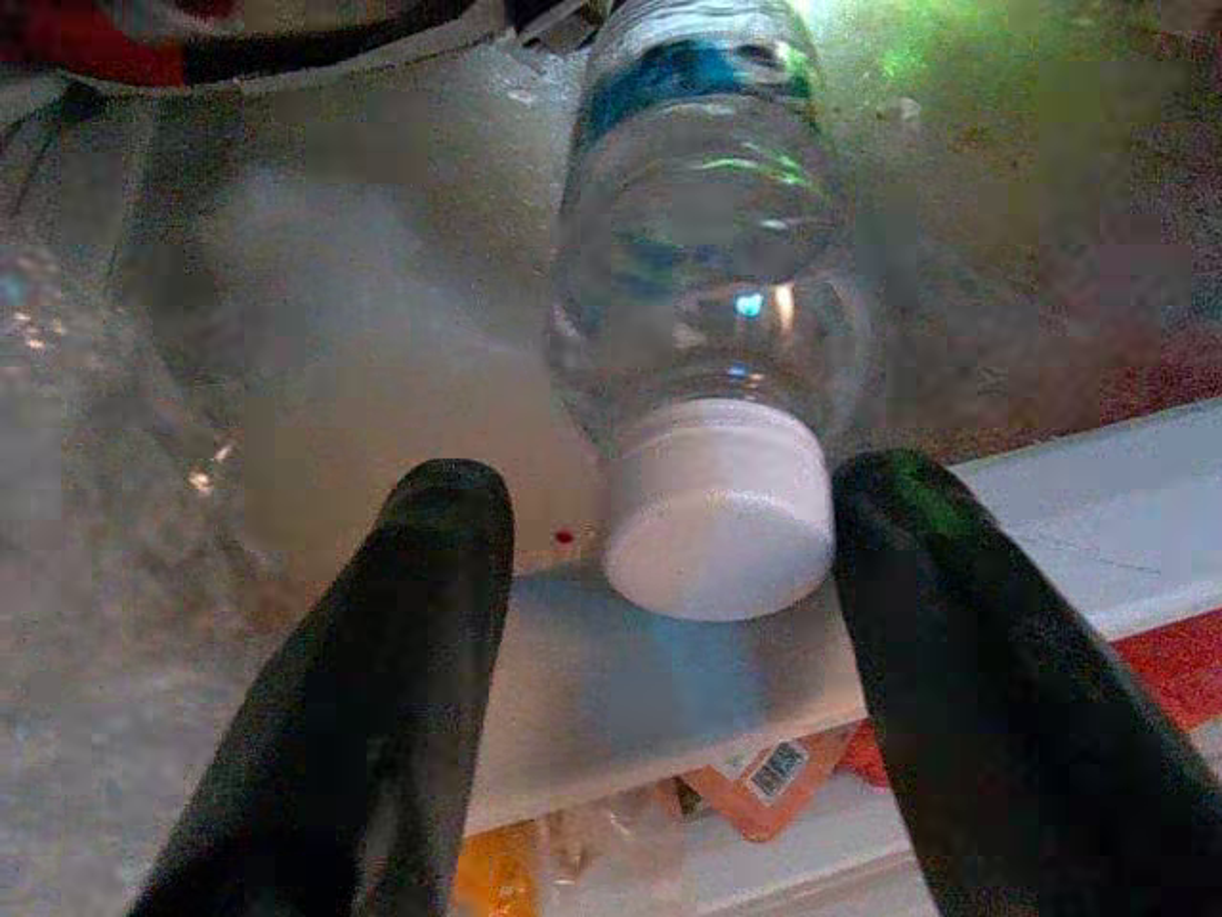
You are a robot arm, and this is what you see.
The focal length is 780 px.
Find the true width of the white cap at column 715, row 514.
2.6 centimetres
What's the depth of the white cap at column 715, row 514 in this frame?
8.7 centimetres
